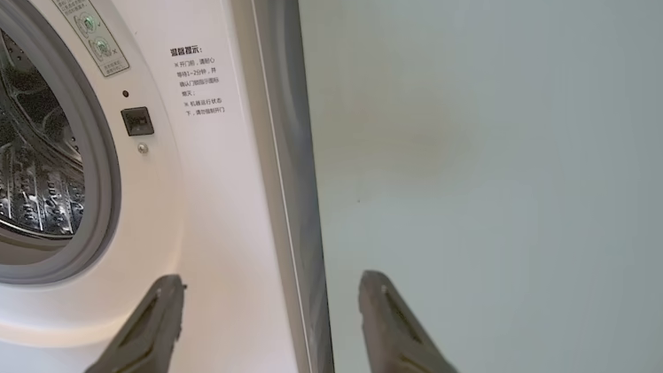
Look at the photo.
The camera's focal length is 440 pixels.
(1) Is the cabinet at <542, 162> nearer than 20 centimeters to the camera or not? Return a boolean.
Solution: False
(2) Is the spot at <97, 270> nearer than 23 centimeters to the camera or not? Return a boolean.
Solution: False
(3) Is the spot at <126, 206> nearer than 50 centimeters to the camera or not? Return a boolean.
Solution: True
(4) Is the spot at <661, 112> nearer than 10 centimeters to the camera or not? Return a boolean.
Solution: False
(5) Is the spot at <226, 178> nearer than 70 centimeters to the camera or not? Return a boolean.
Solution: True
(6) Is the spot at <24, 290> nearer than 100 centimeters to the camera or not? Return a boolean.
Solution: True
